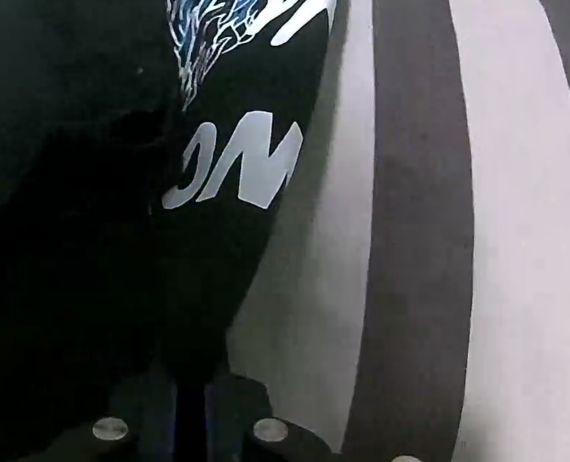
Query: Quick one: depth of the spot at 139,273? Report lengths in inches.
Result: 5.6in
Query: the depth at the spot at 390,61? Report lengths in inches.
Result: 6.4in
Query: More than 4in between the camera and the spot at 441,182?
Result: Yes
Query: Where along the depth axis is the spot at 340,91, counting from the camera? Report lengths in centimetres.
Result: 16.1cm
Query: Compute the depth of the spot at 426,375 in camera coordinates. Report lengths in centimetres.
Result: 12.1cm
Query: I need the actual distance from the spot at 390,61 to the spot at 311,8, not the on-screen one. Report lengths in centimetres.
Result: 3.9cm
